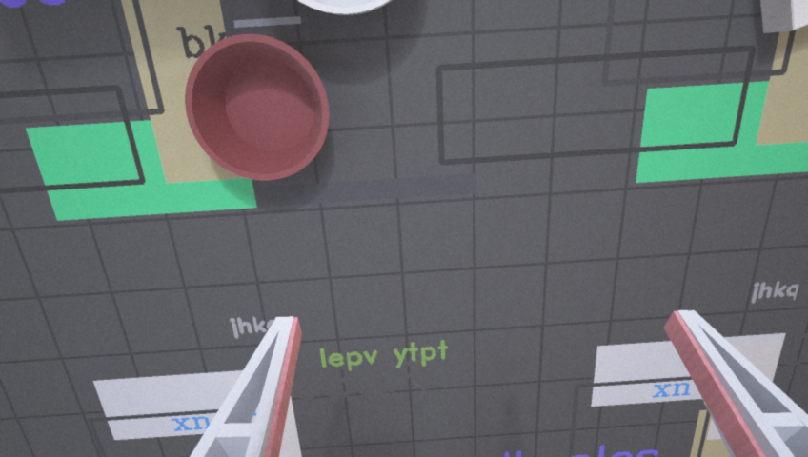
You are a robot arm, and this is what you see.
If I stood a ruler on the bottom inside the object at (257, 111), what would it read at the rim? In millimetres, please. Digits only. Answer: 22
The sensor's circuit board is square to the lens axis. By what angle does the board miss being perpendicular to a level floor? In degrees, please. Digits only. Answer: 70
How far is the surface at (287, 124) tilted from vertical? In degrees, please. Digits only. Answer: 90
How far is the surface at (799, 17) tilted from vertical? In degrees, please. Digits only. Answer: 90
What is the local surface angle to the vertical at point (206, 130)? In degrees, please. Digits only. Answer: 16
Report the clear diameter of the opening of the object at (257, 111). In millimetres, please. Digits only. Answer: 57
